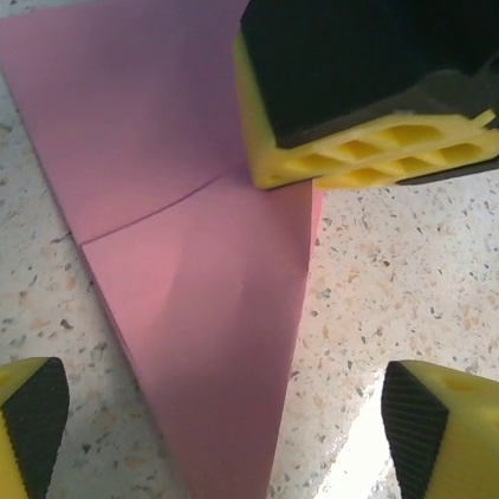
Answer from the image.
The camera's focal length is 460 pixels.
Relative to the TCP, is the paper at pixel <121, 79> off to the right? No
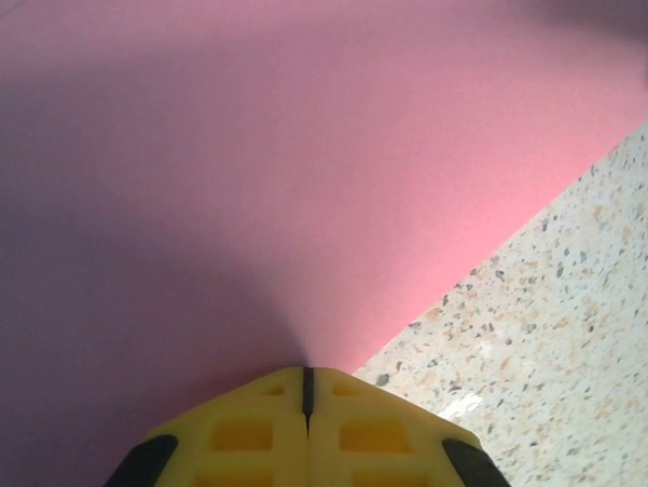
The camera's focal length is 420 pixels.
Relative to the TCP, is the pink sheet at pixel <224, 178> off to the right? No
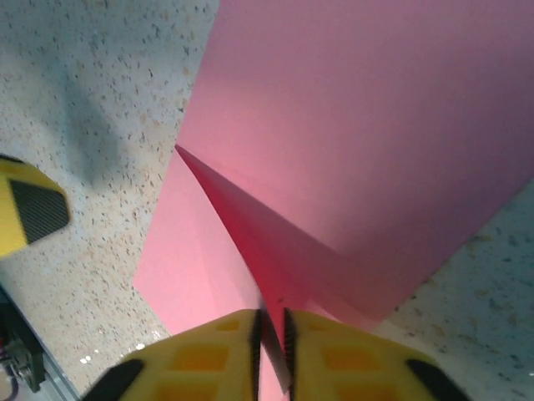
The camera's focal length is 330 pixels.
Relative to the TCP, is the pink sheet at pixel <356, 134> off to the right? Yes
